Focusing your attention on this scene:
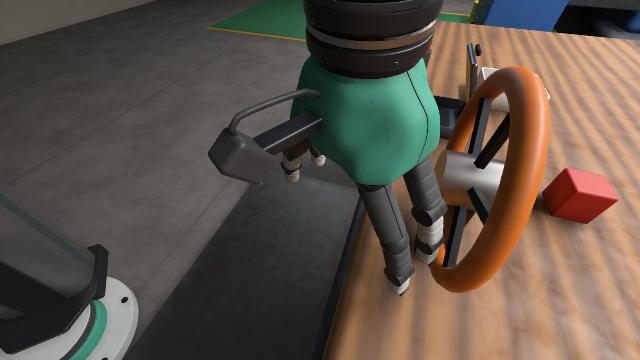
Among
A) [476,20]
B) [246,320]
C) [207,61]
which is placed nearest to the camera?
[246,320]

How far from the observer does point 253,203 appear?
4.863ft

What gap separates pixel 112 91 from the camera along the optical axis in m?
2.401

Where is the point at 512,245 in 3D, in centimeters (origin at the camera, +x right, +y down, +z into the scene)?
(12.6, 4.3, 16.9)

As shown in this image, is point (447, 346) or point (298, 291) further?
point (298, 291)

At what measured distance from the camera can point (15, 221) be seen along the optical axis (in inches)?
30.07

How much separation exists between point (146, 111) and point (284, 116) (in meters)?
1.170

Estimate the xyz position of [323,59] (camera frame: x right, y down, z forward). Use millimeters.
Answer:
(2, -53, 113)

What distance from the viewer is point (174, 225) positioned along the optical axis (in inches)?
54.32

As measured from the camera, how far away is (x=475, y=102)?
0.285m

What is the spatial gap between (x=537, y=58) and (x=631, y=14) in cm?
354.9

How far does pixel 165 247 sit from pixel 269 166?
56.16 inches

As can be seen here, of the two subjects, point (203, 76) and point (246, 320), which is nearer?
point (246, 320)

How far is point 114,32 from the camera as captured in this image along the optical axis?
3.575m

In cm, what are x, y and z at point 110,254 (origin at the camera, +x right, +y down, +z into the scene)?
(-102.7, 36.5, 125.9)

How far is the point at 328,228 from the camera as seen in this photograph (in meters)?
1.370

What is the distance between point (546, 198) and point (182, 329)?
1.242 m

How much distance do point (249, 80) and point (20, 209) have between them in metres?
2.117

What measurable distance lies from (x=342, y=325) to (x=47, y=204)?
77.74 inches

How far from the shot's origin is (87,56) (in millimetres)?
2973

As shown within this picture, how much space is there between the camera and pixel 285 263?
1.230 meters

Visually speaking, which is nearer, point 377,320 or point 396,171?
point 396,171

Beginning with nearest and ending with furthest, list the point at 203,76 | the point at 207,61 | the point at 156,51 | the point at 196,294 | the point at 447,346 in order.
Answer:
the point at 447,346 < the point at 196,294 < the point at 203,76 < the point at 207,61 < the point at 156,51
